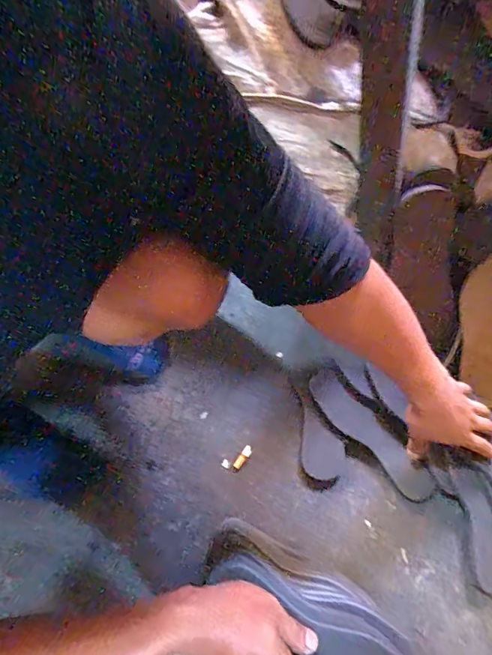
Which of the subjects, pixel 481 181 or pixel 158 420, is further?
pixel 158 420

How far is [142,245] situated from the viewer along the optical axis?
14.28 inches

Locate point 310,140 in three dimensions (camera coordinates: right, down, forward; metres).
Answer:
(0.081, -0.237, 0.525)

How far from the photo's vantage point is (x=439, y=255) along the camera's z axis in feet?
1.930

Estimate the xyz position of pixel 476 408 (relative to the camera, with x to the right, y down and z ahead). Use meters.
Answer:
(0.304, 0.106, 0.546)

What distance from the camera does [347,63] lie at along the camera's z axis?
485 mm

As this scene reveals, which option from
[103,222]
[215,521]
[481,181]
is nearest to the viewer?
[103,222]

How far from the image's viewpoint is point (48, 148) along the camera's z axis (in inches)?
12.47

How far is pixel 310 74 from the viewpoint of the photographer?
0.487m

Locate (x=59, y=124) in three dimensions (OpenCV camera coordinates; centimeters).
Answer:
(-13.5, -14.8, 30.1)

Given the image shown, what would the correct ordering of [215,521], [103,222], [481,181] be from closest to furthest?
[103,222], [481,181], [215,521]

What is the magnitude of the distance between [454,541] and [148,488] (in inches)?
17.77

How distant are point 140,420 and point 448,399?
446 millimetres

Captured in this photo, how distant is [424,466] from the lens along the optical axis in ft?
2.002

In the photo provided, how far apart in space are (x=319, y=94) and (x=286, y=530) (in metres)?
0.589

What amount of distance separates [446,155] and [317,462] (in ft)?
1.533

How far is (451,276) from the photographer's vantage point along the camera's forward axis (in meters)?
0.605

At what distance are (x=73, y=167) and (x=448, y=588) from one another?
2.269 feet

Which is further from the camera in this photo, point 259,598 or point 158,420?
point 158,420

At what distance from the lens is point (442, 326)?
0.648 metres

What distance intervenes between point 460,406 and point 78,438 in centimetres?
53.6

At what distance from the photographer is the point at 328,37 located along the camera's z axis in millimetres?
478
